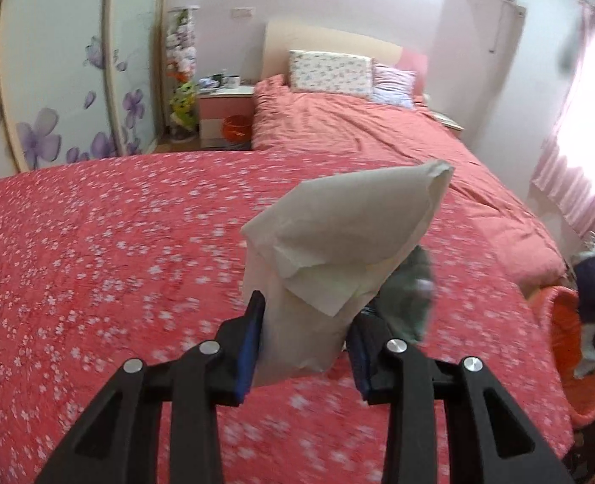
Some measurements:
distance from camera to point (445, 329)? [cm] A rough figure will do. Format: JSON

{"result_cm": 23}

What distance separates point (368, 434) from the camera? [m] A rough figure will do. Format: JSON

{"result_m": 0.15}

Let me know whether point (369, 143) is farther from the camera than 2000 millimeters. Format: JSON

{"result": false}

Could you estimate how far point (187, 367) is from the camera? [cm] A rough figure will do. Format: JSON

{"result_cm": 7}

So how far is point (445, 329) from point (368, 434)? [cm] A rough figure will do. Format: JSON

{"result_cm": 13}

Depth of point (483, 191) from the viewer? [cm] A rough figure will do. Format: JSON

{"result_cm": 102}

